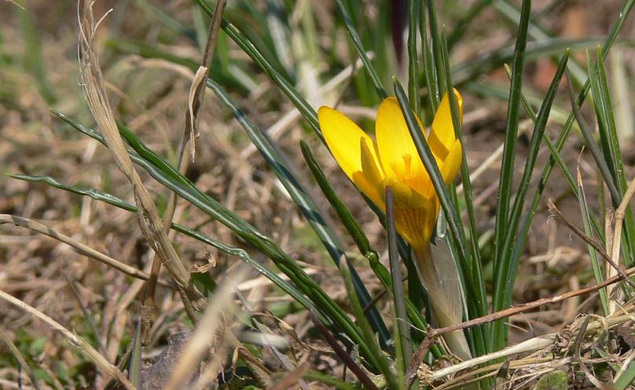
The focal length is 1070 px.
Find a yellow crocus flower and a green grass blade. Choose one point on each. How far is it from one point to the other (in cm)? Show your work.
Yellow crocus flower: pixel (407, 191), depth ≈ 24.7 cm
Green grass blade: pixel (236, 227), depth ≈ 27.4 cm
Offset in the image plane ≈ 4.2 cm
Depth offset = 27.4 - 24.7 = 2.7 cm
Total distance = sqrt(offset in the image plane^2 + depth offset^2) = sqrt(4.2^2 + 2.7^2) = 5.0 cm
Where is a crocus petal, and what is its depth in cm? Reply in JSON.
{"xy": [395, 141], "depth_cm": 26.6}
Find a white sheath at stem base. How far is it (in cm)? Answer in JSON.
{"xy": [442, 292], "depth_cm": 26.2}
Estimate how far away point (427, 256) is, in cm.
26.1
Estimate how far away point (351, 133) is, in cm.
26.4
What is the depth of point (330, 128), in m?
0.263
